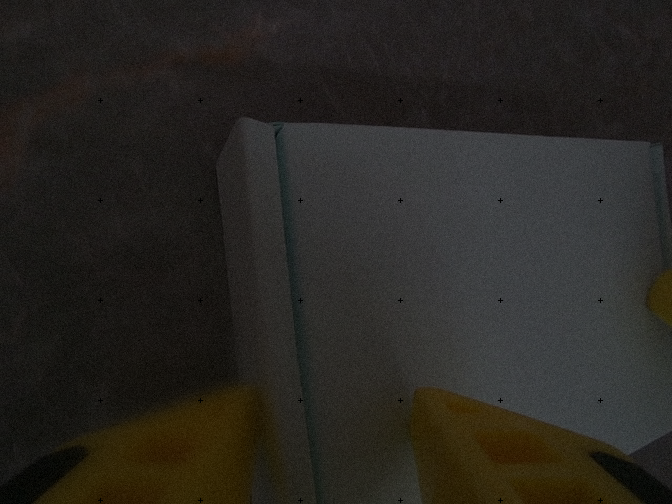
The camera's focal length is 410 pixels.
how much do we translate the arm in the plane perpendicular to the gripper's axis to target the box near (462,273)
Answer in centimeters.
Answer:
3.2 to the right; 2.1 up
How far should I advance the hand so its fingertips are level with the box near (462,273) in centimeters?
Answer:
2.5
